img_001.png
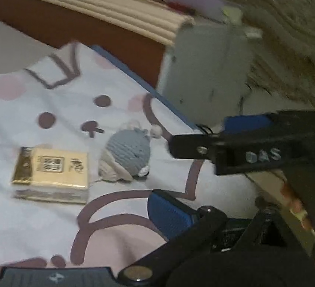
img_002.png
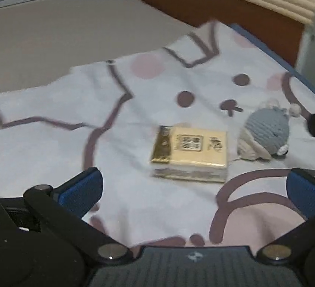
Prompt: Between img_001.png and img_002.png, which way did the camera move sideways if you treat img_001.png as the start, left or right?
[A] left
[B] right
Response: [A]

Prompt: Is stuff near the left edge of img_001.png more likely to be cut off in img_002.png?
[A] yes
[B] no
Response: [B]

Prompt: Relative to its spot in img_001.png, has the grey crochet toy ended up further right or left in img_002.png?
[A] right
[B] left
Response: [A]

